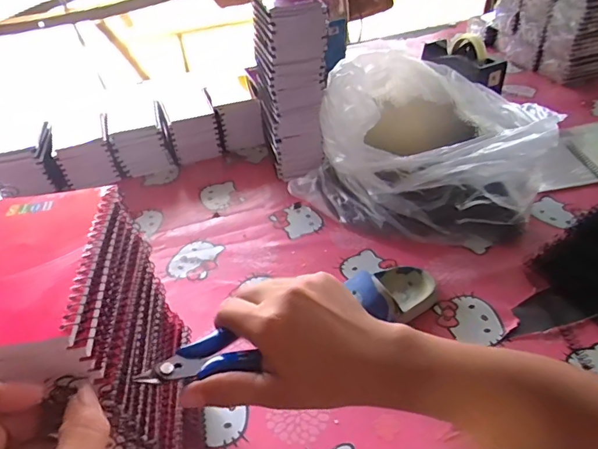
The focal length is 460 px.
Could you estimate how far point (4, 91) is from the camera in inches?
70.41

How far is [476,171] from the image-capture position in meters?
0.66

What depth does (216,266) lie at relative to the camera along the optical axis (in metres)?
0.68

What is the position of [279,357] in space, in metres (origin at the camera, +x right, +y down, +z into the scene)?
(-0.011, 0.078, 0.271)

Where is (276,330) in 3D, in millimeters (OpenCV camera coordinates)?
(-13, 62, 270)

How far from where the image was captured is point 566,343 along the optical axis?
20.79 inches

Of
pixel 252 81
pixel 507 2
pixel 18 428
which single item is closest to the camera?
pixel 18 428

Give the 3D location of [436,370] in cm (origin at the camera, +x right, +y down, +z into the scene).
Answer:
(8.3, 8.8, 27.8)

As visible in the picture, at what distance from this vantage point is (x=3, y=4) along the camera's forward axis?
5.396ft

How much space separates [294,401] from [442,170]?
1.610 ft

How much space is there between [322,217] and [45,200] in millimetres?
478

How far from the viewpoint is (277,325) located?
270 mm

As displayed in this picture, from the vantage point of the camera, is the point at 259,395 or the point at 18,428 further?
the point at 259,395

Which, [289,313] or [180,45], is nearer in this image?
[289,313]

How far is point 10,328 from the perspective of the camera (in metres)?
0.24

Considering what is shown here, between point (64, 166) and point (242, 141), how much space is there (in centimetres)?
32.4

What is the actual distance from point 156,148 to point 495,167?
0.59 meters

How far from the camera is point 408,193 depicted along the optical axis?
0.69 metres

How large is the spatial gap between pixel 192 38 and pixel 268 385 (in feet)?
5.80

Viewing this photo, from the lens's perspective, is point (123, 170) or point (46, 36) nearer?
point (123, 170)

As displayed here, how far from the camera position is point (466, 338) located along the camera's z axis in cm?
55.2

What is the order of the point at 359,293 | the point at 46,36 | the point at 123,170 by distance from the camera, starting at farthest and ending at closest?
the point at 46,36 > the point at 123,170 > the point at 359,293

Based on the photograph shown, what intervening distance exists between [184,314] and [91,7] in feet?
4.96
